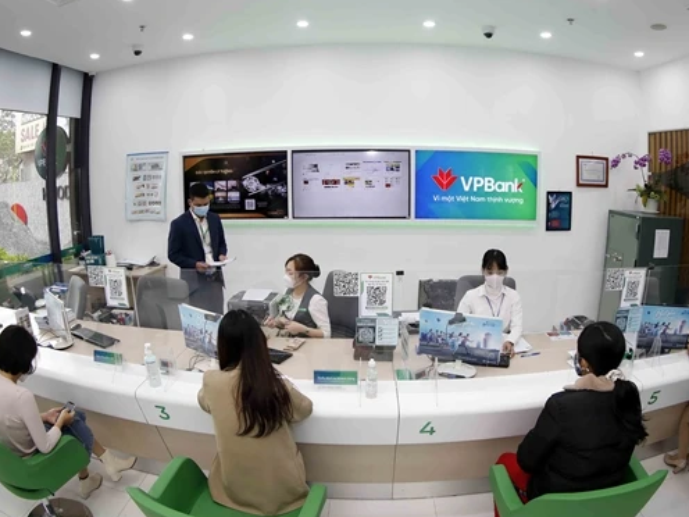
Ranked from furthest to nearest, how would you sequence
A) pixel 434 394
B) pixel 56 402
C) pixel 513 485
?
pixel 56 402 → pixel 434 394 → pixel 513 485

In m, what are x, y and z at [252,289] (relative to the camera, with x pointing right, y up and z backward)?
(-0.59, -0.20, -2.86)

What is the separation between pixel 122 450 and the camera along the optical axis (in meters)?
2.61

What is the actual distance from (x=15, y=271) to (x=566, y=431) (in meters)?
3.70

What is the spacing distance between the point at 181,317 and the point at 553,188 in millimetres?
4204

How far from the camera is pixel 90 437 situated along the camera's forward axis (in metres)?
2.29

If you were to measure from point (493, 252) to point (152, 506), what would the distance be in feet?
7.42

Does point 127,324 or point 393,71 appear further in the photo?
point 393,71

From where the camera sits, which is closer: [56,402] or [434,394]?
[434,394]

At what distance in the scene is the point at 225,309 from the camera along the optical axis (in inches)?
103

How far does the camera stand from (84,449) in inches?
84.3

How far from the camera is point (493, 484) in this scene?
1.68m

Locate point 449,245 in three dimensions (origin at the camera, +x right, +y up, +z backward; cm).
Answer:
(120, 15, -485)

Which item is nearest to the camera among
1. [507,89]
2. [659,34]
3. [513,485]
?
[513,485]

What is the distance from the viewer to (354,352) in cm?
254

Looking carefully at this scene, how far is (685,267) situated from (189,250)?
3742mm

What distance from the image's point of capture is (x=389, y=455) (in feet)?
6.99

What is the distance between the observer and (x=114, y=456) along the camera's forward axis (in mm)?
2594

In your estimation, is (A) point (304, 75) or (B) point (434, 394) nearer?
(B) point (434, 394)

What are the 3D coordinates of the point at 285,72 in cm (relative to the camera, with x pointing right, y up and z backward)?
(-62, 198, -472)

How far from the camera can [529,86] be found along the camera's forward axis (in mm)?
4677

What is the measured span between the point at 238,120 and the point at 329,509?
3.98 meters

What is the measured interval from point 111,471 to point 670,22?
5209 mm
